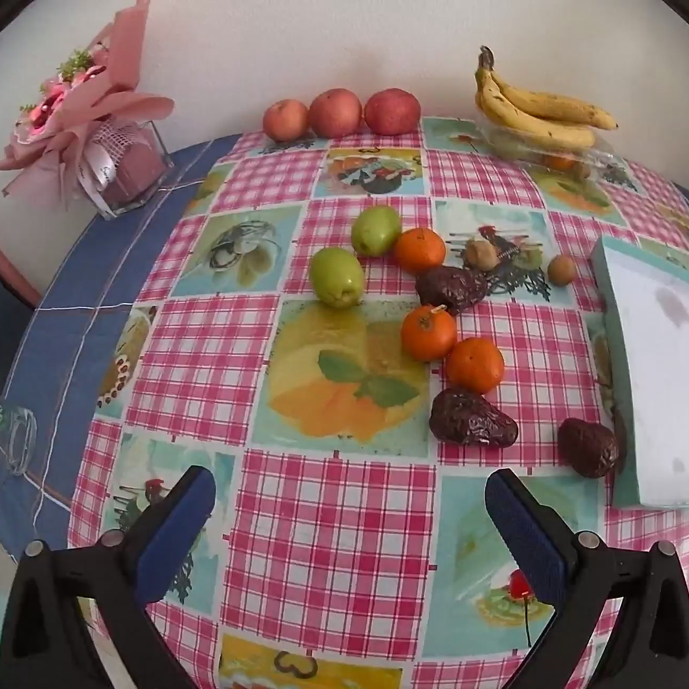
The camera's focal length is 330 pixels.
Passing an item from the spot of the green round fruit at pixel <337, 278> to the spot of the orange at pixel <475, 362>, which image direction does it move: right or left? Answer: right
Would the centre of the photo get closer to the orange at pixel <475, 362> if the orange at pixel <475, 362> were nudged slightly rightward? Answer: no
